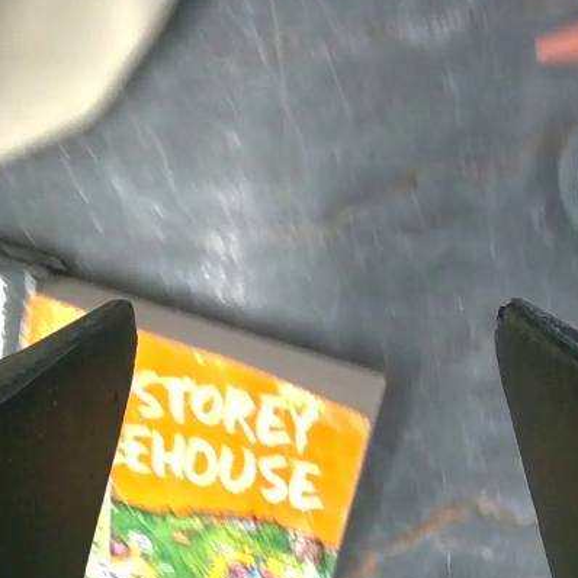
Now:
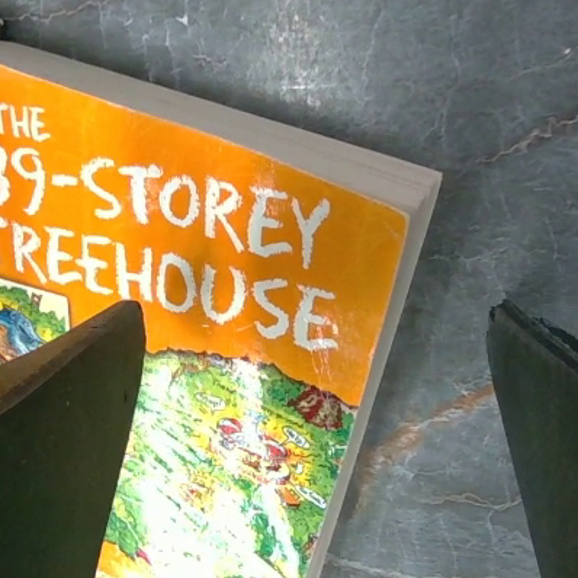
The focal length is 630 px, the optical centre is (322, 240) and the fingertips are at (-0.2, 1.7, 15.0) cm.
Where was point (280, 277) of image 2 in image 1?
[281, 459]
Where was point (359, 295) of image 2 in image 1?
[337, 471]
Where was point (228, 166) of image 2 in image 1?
[242, 381]
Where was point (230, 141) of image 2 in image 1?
[242, 363]
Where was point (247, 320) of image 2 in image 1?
[256, 490]
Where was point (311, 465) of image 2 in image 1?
out of view
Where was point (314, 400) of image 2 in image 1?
[305, 546]
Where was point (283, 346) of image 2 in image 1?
[283, 508]
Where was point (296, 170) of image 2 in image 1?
[291, 384]
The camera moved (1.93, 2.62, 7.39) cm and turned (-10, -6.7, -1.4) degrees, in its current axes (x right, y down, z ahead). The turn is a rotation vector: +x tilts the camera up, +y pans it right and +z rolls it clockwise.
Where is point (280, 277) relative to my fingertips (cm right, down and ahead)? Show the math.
Same point in image 1: (281, 459)
Lens distortion: small
Without the rotation = (281, 459) rotated by (10, 6.7, 1.4) degrees = (351, 341)
Disparity in x = 351 - 280 = 71 px
Pixels from centre = 351 - 322 = 29 px
Depth = (focal length * move right - pixels from centre * move ahead) / disparity = (630 * 1.93 - 29 * 7.39) / 71 = (1215.9 - 214.31) / 71 = 1001.59 / 71 = 14.1 cm
Right of the camera = (x - centre x) * depth / focal length = (280 - 322) * 14.1 / 630 = -0.9 cm
Down from the camera = (y - centre y) * depth / focal length = (277 - 240) * 14.1 / 630 = 0.8 cm
Offset = (right, down, depth) - fingertips = (-0.9, 0.8, 14.1) - (-0.2, 1.7, 15.0) = (-0.7, -0.9, -0.9) cm
Would the fingertips close on that exact spot? maybe
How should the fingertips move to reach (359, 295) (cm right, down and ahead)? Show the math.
Same point in image 1: (337, 471)
Lens distortion: small
Without the rotation = (337, 471) rotated by (10, 6.7, 1.4) degrees = (405, 355)
Disparity in y = 355 - 295 = 60 px
Pixels from centre = 355 - 240 = 115 px
Depth = (focal length * move down - pixels from centre * move ahead) / disparity = (630 * 2.62 - 115 * 7.39) / 60 = (1650.6 - 849.85) / 60 = 800.75 / 60 = 13.3 cm
Right of the camera = (x - centre x) * depth / focal length = (359 - 322) * 13.3 / 630 = 0.8 cm
Down from the camera = (y - centre y) * depth / focal length = (295 - 240) * 13.3 / 630 = 1.2 cm
Offset = (right, down, depth) - fingertips = (0.8, 1.2, 13.3) - (-0.2, 1.7, 15.0) = (1.0, -0.5, -1.7) cm
Would the fingertips close on that exact spot? maybe
